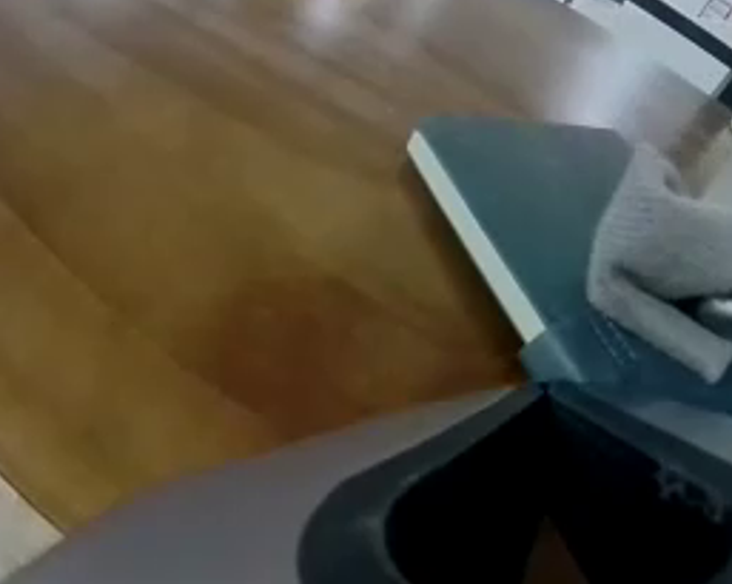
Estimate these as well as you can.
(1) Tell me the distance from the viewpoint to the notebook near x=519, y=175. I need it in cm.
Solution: about 14.6 centimetres
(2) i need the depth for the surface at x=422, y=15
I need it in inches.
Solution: about 10.1 inches
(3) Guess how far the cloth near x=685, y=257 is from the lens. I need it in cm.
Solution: about 8.8 centimetres
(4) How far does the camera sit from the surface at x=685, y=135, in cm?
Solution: about 26.9 centimetres
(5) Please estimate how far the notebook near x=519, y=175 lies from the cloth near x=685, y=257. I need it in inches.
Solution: about 2.9 inches
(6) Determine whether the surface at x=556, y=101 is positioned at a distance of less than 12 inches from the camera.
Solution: yes
